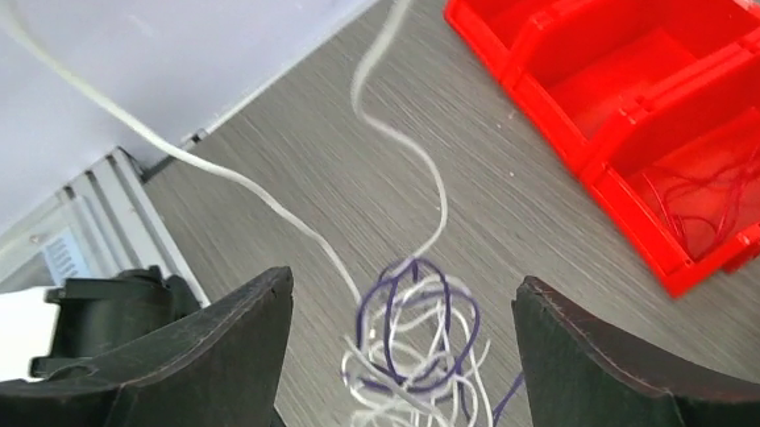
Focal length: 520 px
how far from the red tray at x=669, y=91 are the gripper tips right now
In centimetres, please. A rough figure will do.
31 centimetres

